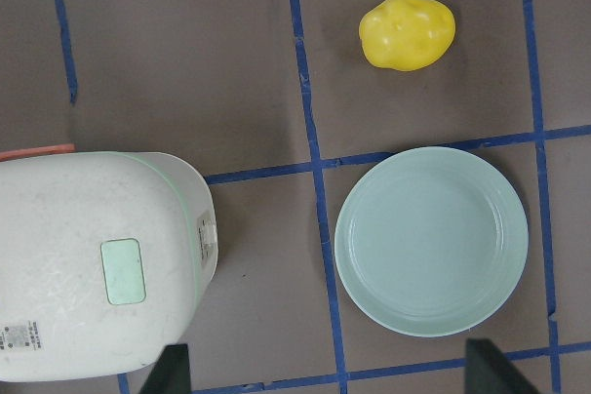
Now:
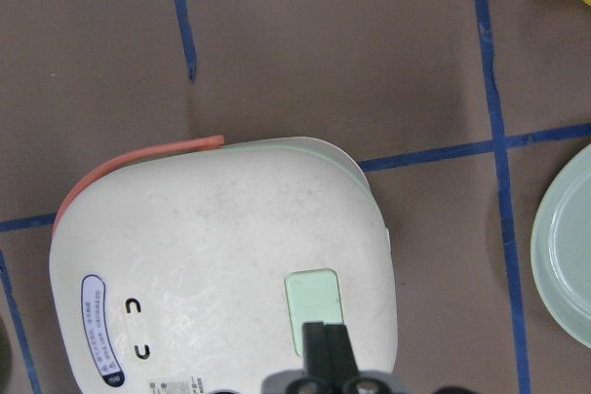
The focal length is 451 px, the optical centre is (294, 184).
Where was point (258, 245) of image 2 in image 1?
[81, 220]
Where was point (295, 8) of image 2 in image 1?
[160, 51]
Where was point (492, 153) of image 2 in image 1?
[311, 172]
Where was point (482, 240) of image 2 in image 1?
[305, 240]
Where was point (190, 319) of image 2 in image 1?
[29, 276]
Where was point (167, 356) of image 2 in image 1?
[10, 305]
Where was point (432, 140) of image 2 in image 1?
[266, 160]
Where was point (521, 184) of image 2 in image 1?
[333, 197]
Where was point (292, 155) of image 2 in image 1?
[112, 157]
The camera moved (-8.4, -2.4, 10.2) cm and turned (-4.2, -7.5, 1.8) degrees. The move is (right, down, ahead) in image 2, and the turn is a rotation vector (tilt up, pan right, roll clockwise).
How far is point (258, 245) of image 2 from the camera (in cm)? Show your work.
Same point in image 1: (81, 220)
Lens distortion: small
Without the rotation = (81, 220) rotated by (4.2, 7.5, -1.8) degrees = (151, 191)
Shift in x = 151 - 258 = -107 px
Pixels from centre = 151 - 294 = -143 px
Depth = (focal length * move right - pixels from centre * move ahead) / shift = (451 * (-8.4) - (-143) * 10.2) / (-107) = (-3788.4 - (-1458.6)) / (-107) = -2329.8 / (-107) = 21.8 cm
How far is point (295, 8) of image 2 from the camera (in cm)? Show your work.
Same point in image 1: (160, 51)
Lens distortion: small
Without the rotation = (160, 51) rotated by (4.2, 7.5, -1.8) degrees = (215, 22)
Shift in x = 215 - 295 = -80 px
Pixels from centre = 215 - 294 = -79 px
Depth = (focal length * move right - pixels from centre * move ahead) / shift = (451 * (-8.4) - (-79) * 10.2) / (-80) = (-3788.4 - (-805.8)) / (-80) = -2982.6 / (-80) = 37.3 cm
